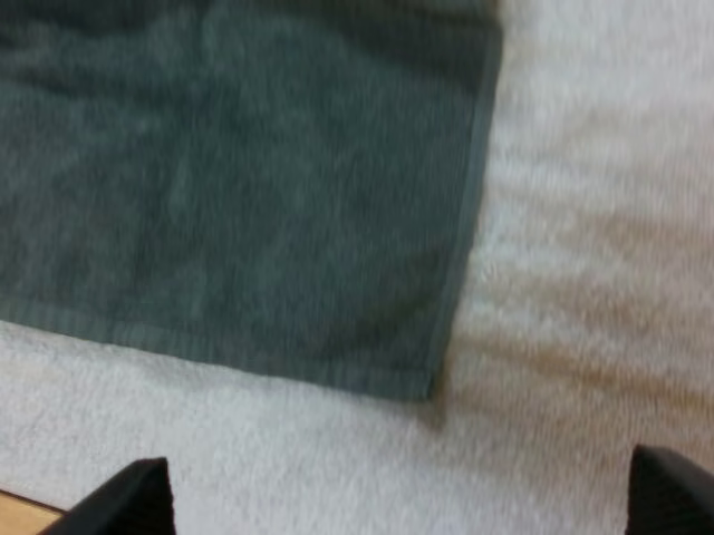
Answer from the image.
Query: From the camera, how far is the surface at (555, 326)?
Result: 317 mm.
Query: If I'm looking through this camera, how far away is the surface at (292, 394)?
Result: 338 mm.
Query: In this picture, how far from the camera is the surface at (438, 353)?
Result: 323 mm.
